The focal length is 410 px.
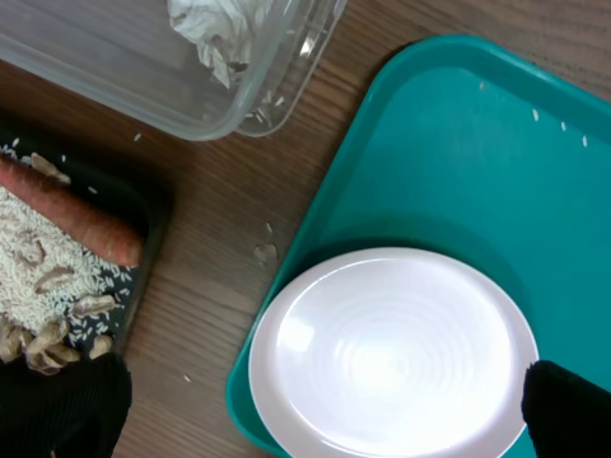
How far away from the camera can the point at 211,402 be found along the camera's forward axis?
31.9 cm

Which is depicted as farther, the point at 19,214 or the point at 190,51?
the point at 19,214

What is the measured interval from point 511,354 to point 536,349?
0.72 inches

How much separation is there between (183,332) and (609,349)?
294 mm

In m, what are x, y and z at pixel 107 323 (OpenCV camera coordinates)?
(-0.141, 0.068, 0.303)

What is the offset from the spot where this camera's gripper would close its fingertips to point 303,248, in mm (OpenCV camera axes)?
(-5, -21, 173)

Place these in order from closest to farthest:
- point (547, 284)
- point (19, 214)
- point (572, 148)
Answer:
point (572, 148)
point (547, 284)
point (19, 214)

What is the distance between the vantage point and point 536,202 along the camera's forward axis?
244mm

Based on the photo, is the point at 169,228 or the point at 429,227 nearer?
the point at 429,227

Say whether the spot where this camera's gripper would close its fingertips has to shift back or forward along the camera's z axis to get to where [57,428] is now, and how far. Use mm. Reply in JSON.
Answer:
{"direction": "back", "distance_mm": 22}

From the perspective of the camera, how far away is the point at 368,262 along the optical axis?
26.2 cm

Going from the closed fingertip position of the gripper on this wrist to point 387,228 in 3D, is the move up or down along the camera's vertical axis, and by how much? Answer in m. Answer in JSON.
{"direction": "up", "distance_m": 0.034}

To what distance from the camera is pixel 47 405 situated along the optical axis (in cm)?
7.1

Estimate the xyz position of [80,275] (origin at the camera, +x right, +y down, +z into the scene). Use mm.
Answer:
(-155, 32, 295)

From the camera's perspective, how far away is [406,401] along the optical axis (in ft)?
0.959

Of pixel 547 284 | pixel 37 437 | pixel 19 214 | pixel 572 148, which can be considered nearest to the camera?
pixel 37 437

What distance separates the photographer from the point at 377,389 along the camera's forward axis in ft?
0.961

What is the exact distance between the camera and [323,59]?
24.1 cm

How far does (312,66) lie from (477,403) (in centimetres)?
25.1

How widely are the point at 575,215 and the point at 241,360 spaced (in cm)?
24.0

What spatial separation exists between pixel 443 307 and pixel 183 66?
0.731 feet

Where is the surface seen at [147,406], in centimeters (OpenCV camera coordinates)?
(-12.4, 13.9, 33.0)

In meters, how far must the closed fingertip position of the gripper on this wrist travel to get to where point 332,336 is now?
0.195

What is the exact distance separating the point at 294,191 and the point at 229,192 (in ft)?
0.140

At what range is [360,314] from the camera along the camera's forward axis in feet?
0.914

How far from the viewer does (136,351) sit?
12.47 inches

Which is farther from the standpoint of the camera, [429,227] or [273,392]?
[273,392]
